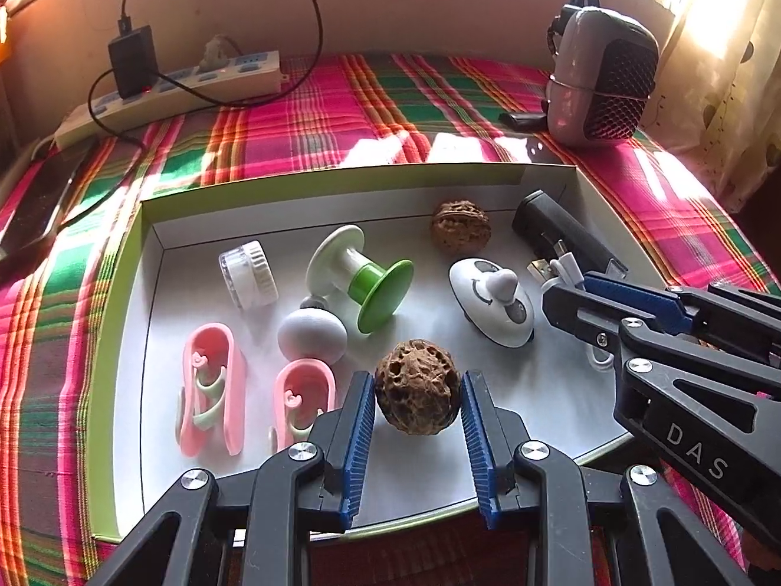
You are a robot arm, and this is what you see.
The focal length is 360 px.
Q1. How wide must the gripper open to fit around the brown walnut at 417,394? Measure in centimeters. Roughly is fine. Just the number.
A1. 3

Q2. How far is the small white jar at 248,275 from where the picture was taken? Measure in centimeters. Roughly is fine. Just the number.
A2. 13

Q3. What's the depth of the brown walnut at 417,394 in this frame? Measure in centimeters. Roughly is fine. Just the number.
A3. 11

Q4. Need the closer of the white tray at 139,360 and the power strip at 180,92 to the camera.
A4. white tray

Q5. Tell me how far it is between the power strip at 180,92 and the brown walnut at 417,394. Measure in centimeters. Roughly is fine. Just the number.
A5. 33

